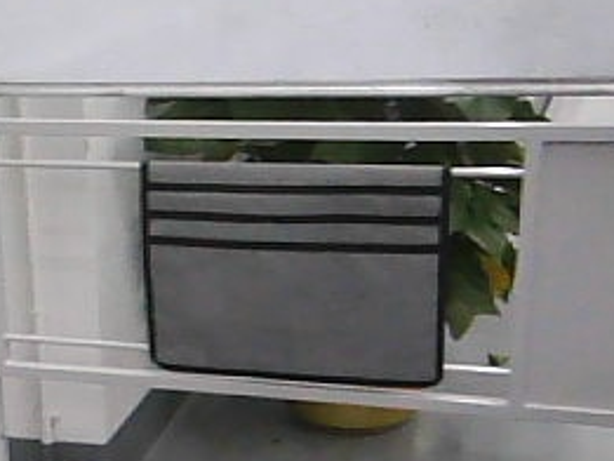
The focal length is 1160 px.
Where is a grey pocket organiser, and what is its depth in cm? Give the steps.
Location: (288, 271)
Edges: (147, 270), (441, 275)
Size in pixels = sqrt((441 - 147)^2 + (275 - 270)^2) = 294 px
Actual size: about 38.6 cm
Distance = focal length * actual size / size in pixels = 1160 * 38.6 / 294 = 152.3 cm
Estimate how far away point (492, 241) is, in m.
1.985
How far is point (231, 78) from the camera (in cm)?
145.6
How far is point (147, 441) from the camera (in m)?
2.295
